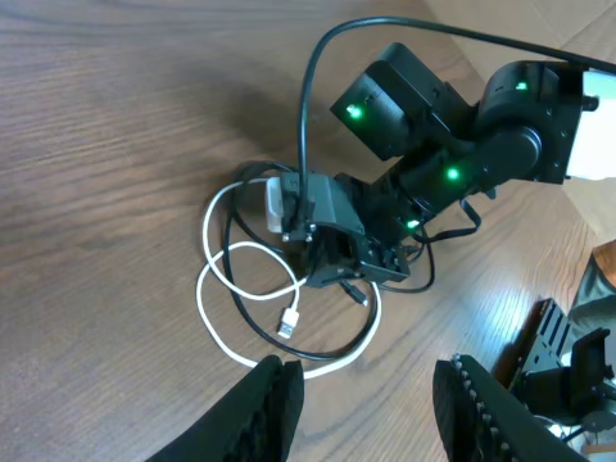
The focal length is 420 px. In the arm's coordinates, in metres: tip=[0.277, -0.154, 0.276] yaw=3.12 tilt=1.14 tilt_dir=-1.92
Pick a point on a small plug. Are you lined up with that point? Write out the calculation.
Small plug: pixel (291, 315)
Going straight down, the gripper lands at: (134, 459)
Gap right in the picture ≈ 0.104 m
Gap up in the picture ≈ 0.131 m
Picture right, in the arm's axes = (cos(yaw), sin(yaw)) = (cos(3.12), sin(3.12)) = (-1.000, 0.022)
Picture up, in the arm's axes = (-sin(yaw), cos(yaw)) = (-0.022, -1.000)
Move = gap right × picture right + gap up × picture up = 0.104 × (-1.000, 0.022) + 0.131 × (-0.022, -1.000) = (-0.107, -0.129) m
Target = tip + move = (0.277, -0.154) + (-0.107, -0.129) = (0.170, -0.283) m
Length of the move = √((-0.107)² + (-0.129)²) = 0.168 m
Lined up (within 0.02 m)? 0.168 ≥ 0.02, so no
